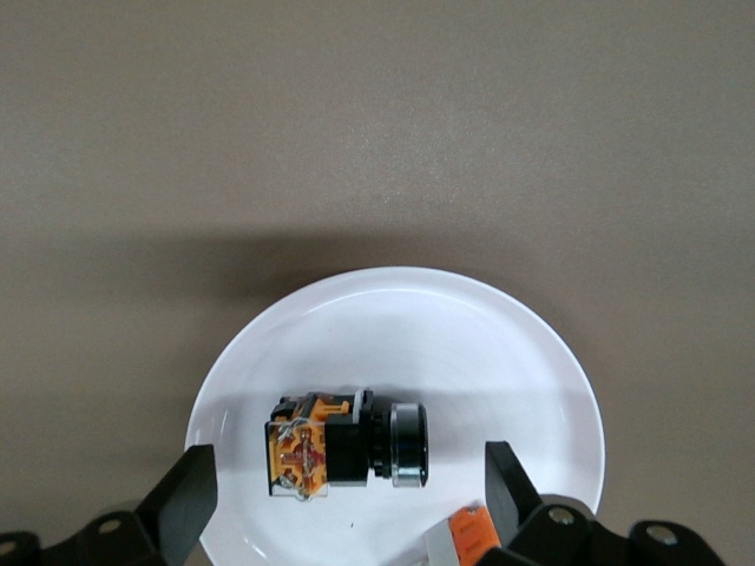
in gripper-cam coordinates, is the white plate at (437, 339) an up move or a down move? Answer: Camera frame says up.
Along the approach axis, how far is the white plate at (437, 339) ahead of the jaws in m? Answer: That'd be 0.045 meters.
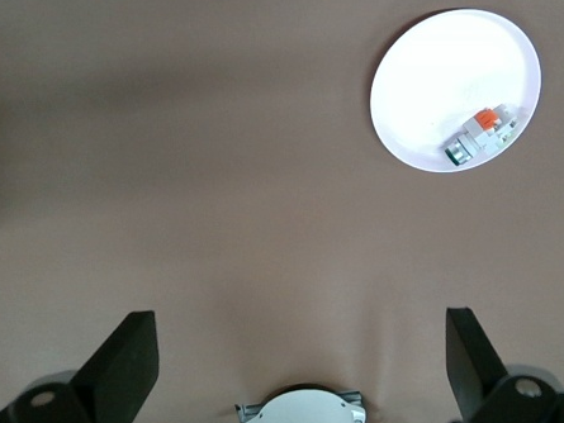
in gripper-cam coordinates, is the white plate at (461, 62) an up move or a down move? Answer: Camera frame says up.
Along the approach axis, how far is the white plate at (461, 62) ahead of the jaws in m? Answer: That'd be 0.367 meters.
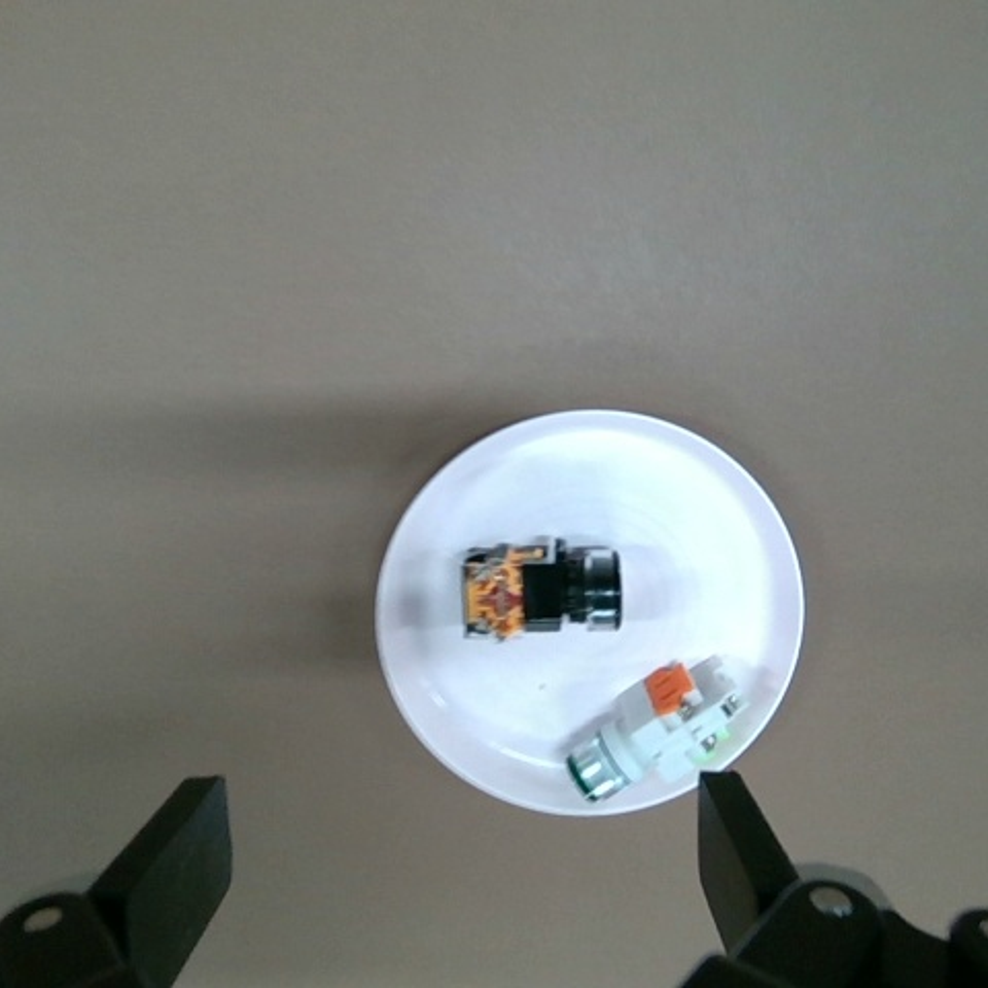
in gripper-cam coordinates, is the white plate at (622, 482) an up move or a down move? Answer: Camera frame says up.
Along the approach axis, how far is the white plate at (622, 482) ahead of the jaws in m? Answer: That'd be 0.190 meters.
